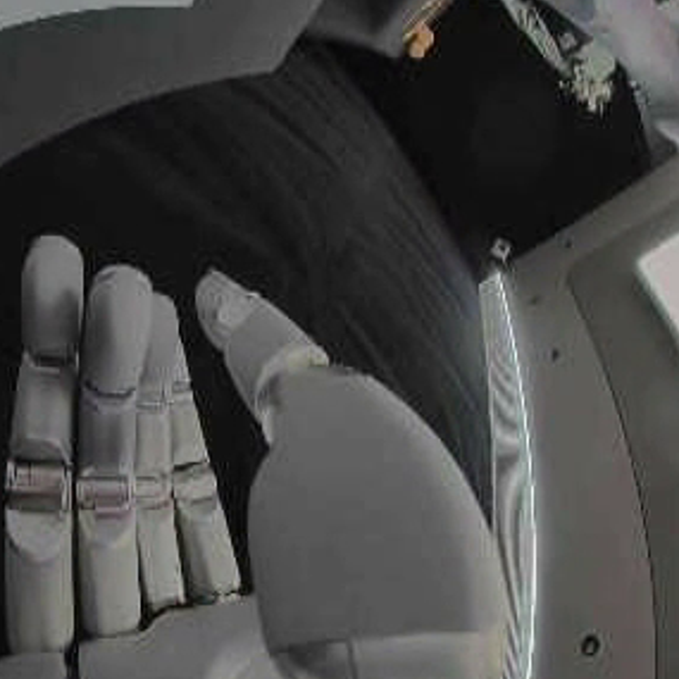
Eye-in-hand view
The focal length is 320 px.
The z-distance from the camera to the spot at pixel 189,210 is 0.74 m.
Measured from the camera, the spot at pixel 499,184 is 2.37 m away.
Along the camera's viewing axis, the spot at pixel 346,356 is 1.05 m out.
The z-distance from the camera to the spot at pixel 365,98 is 2.15 m.
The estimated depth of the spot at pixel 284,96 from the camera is 1.32 m.
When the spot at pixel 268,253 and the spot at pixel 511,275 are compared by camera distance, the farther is the spot at pixel 511,275.
